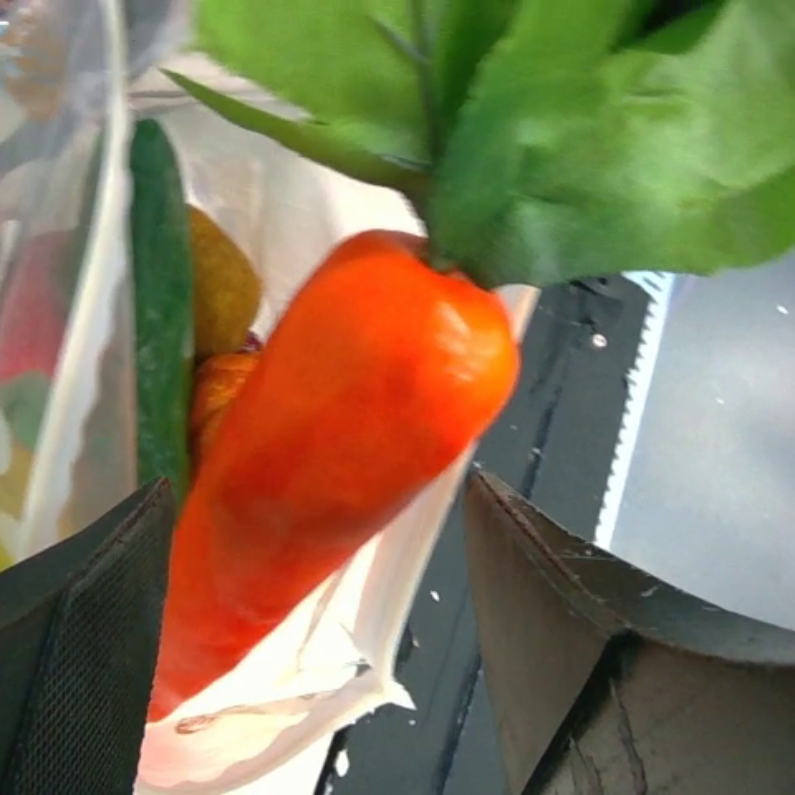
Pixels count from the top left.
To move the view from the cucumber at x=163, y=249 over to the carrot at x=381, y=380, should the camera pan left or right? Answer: right
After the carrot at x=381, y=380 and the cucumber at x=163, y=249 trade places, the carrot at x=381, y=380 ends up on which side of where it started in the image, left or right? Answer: left
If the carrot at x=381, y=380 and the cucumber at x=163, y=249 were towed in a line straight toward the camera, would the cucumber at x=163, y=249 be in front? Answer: no
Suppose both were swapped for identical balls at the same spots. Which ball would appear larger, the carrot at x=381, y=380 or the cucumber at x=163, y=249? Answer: the carrot
